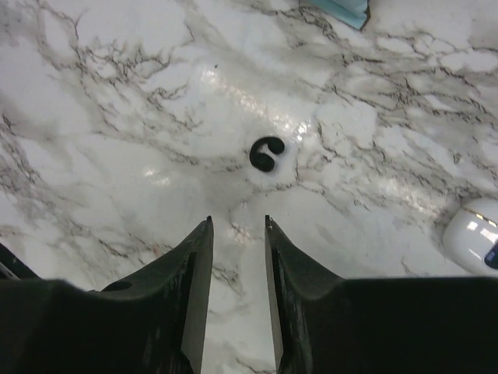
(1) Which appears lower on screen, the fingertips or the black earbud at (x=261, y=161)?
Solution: the fingertips
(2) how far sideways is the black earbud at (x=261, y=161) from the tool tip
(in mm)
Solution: 14 mm to the right
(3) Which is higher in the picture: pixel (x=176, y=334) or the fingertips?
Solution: the fingertips
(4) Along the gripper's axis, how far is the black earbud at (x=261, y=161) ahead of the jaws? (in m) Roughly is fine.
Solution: 0.07 m
